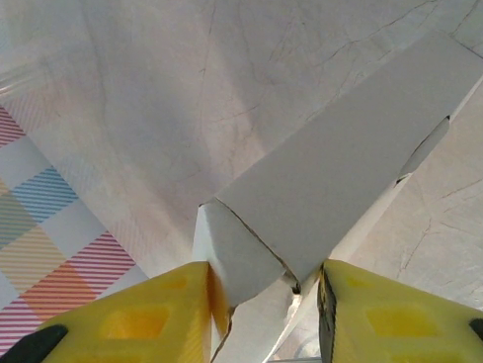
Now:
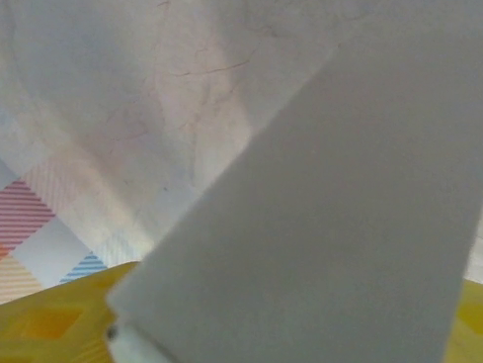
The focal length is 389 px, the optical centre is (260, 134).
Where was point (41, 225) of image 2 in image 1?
[124, 272]
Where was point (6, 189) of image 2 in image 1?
[96, 241]
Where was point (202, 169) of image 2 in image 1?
hidden
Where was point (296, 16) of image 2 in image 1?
[283, 68]
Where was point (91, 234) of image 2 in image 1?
hidden
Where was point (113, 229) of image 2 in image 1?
hidden
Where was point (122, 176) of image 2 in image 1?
[185, 214]
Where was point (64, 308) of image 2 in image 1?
on the gripper
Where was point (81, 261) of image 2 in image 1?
hidden
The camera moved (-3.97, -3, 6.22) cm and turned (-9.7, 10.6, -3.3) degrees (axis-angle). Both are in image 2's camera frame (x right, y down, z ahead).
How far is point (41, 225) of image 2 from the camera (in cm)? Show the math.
Same point in image 1: (124, 272)
Lens distortion: small
Without the rotation = (124, 272) rotated by (9.7, -10.6, 3.3) degrees = (39, 200)
Disparity in y = 200 - 225 = -25 px
Pixels from centre = 200 - 134 = 66 px
Depth = (focal length * move down - pixels from centre * move ahead) / disparity = (389 * (-3) - 66 * 6.22) / (-25) = (-1167 - 410.52) / (-25) = -1577.52 / (-25) = 63.1 cm
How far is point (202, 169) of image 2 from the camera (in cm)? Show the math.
Same point in image 1: hidden, so can't triangulate
Depth by eye ≈ 27.0 cm
